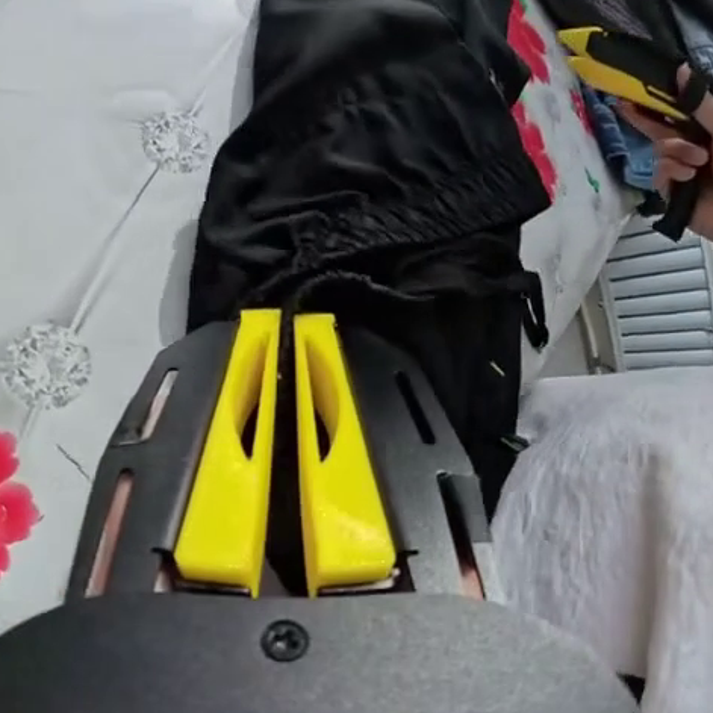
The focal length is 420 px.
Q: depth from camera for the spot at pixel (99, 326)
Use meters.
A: Approximately 0.143 meters
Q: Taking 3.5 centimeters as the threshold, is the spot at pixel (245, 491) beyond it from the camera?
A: Yep
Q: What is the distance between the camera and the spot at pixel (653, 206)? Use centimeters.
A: Approximately 62.5 centimeters
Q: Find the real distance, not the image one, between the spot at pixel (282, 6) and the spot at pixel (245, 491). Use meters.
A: Approximately 0.249 meters
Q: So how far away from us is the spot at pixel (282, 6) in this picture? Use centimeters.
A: Approximately 18.6 centimeters
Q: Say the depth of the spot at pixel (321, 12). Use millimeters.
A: Approximately 185 millimeters
